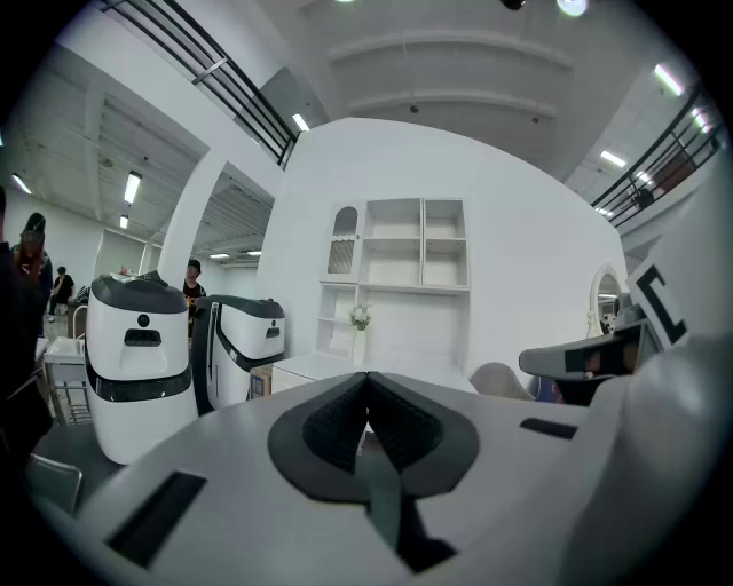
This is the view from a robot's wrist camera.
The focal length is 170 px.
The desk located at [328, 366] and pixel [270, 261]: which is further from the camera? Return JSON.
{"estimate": "pixel [270, 261]"}
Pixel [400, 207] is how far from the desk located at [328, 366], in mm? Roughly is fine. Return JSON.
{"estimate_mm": 1218}
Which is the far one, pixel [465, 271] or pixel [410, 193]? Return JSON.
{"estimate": "pixel [410, 193]"}
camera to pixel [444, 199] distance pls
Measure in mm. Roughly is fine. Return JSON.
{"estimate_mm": 1059}
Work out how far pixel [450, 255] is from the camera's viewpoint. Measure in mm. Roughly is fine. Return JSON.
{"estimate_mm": 1209}
